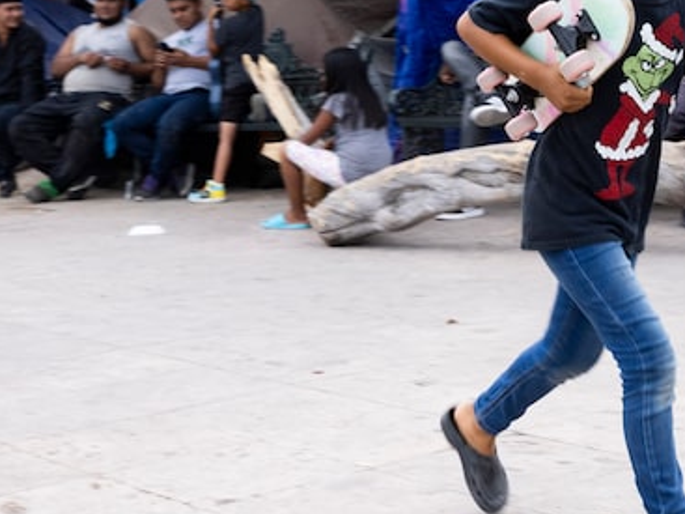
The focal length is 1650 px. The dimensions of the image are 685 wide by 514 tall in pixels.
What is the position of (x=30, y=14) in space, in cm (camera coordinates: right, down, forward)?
(-309, -240, 1623)

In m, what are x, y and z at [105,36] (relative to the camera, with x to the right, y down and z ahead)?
(-1.93, -1.80, 13.37)

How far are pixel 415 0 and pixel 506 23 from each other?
305 inches

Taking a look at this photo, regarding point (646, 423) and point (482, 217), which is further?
point (482, 217)

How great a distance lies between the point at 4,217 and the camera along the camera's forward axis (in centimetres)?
1204

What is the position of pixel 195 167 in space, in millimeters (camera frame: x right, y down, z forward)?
(-1207, -734, 13464)

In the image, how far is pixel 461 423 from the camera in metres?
4.23

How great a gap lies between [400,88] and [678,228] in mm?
2707

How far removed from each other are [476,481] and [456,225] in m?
6.35

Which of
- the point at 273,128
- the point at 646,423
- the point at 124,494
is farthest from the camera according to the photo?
the point at 273,128

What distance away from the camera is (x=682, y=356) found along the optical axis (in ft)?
19.6

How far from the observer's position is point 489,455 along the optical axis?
13.7ft

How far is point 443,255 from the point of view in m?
9.15

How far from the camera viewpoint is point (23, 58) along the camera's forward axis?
1363 cm

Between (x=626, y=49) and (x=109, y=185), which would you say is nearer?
(x=626, y=49)

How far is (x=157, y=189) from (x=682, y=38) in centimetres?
947

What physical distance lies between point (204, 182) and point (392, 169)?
4546 mm

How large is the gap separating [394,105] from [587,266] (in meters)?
8.04

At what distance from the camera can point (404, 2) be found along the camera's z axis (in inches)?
451

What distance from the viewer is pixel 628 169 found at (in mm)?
3747

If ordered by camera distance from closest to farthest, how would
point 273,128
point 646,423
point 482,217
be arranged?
point 646,423, point 482,217, point 273,128

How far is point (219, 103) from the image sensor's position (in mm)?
12820

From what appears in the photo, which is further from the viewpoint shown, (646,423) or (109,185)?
(109,185)
